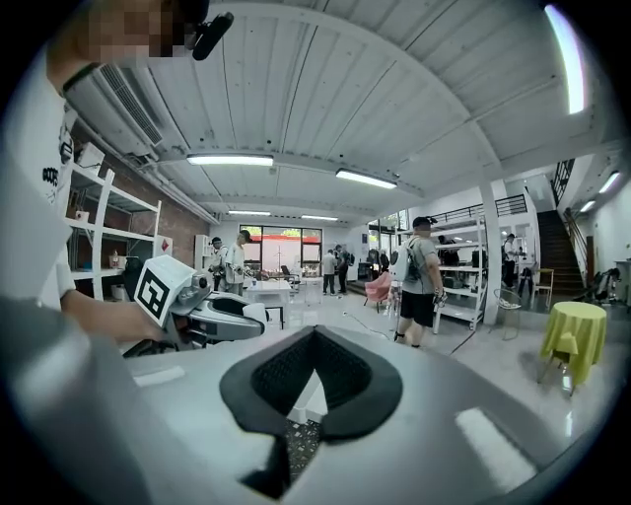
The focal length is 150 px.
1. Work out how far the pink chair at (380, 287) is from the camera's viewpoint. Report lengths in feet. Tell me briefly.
Looking through the camera, the pink chair at (380, 287) is about 10 ft away.
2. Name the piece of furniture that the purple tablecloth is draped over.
A round table, but the cloth is yellow-green.
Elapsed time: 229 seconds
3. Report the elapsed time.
229 seconds
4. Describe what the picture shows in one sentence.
A fisheye view from a gripper shows a bright, white-ceilinged workshop-like room with shelves, tables and several people, and a hand at the left holding a device with a black-and-white marker on it.
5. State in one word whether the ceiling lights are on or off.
On
